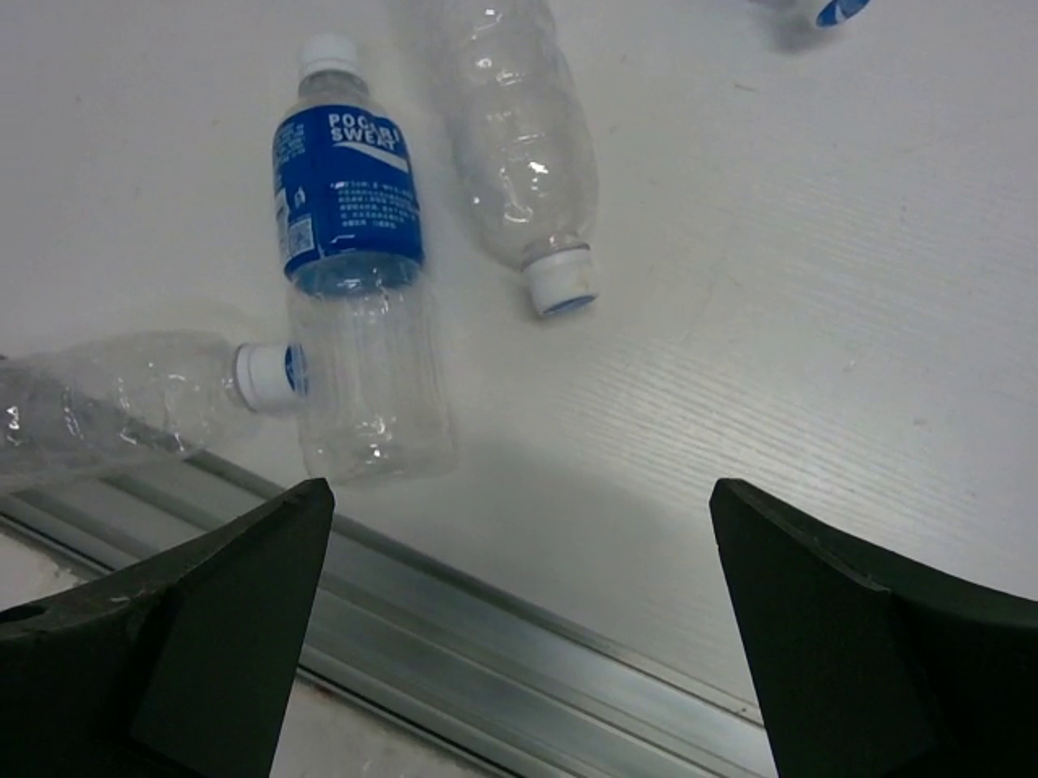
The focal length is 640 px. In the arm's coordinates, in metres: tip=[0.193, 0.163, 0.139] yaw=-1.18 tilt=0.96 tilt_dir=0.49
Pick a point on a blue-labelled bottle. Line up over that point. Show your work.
Blue-labelled bottle: at (349, 276)
Where the gripper would land: (567, 480)
Error right in the image ≈ -0.090 m
Error up in the image ≈ 0.090 m
Image right, in the arm's axes = (cos(yaw), sin(yaw)) = (cos(-1.18), sin(-1.18)) = (0.381, -0.925)
Image up, in the arm's axes = (-sin(yaw), cos(yaw)) = (0.925, 0.381)
Move = error right × image right + error up × image up = -0.090 × (0.381, -0.925) + 0.090 × (0.925, 0.381) = (0.049, 0.118) m
New position = tip + move = (0.193, 0.163) + (0.049, 0.118) = (0.242, 0.281) m
Distance to move = √(0.049² + 0.118²) = 0.128 m
Already lined up (within 0.02 m)? 0.128 ≥ 0.02, so no
